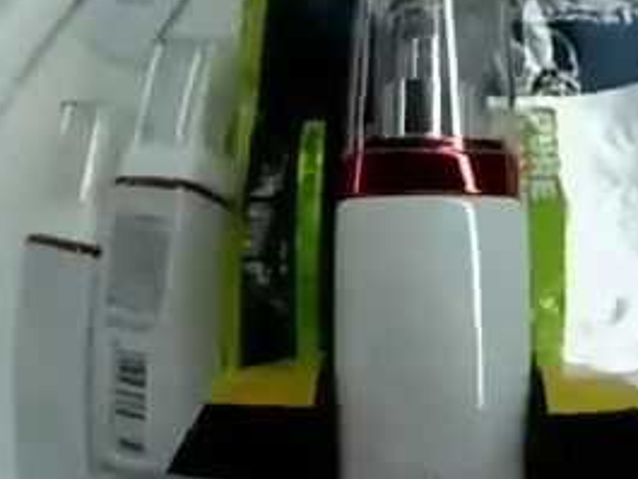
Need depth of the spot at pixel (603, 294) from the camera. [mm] 122 millimetres
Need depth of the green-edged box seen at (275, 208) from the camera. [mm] 143 millimetres
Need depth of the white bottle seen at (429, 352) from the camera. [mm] 91 millimetres
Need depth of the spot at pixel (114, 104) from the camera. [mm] 163 millimetres
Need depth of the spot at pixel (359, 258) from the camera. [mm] 100 millimetres
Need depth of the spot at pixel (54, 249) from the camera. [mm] 130 millimetres
